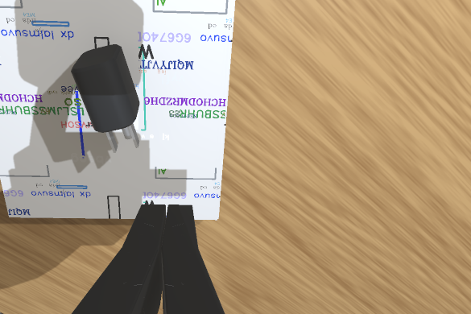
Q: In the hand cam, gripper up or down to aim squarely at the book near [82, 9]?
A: up
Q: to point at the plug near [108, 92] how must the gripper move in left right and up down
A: left by 0.034 m, then up by 0.026 m
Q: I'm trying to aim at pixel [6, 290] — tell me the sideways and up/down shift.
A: left by 0.144 m, then down by 0.154 m
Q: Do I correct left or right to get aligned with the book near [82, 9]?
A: left
